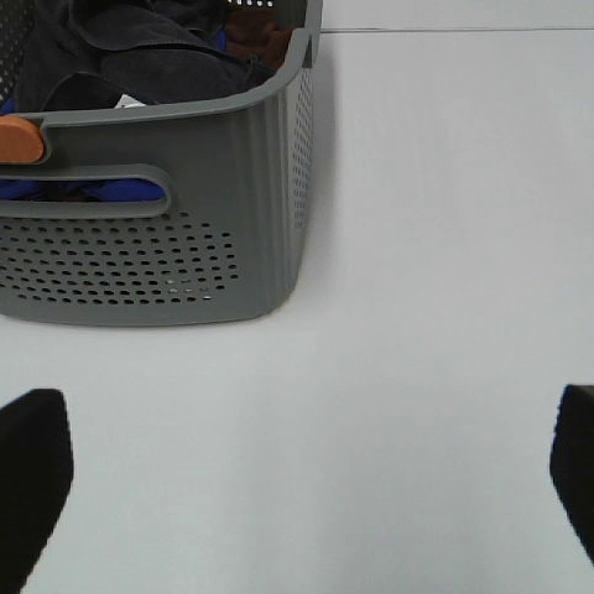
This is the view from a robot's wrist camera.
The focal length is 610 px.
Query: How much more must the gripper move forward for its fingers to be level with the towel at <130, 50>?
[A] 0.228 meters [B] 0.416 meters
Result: B
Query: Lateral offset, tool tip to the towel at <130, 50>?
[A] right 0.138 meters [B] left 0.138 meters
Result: B
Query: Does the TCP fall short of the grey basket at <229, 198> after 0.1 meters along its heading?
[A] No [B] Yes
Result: B
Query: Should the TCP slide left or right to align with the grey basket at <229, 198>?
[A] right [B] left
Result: B
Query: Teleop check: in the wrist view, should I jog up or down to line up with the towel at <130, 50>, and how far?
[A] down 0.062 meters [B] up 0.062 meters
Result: B
